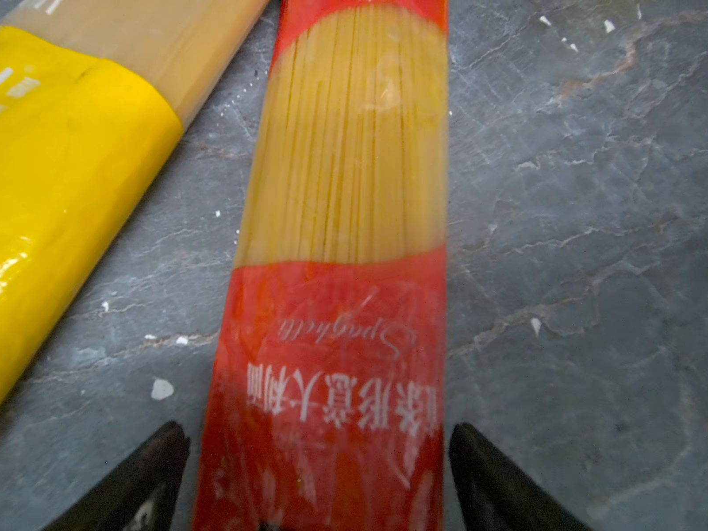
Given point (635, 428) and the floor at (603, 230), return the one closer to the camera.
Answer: Point (635, 428)
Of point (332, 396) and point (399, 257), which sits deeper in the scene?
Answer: Point (399, 257)
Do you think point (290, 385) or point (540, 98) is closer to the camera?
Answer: Point (290, 385)
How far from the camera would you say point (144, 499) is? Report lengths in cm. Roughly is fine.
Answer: Around 7 cm
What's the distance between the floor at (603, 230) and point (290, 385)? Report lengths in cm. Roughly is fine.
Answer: Around 18 cm
